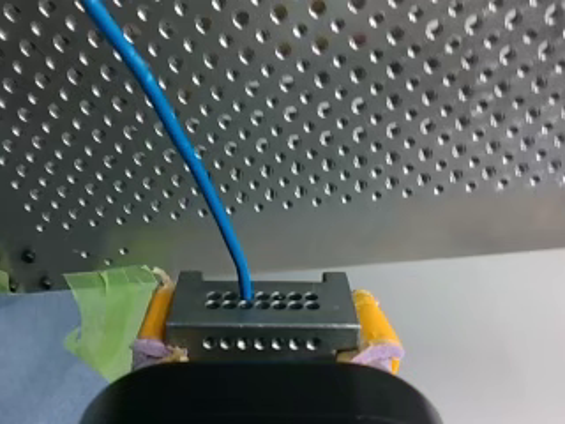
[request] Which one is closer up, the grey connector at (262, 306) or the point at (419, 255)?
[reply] the grey connector at (262, 306)
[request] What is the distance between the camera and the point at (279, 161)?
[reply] about 0.344 meters
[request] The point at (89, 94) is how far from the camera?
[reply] about 0.312 meters
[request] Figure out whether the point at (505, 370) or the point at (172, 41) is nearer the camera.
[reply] the point at (172, 41)
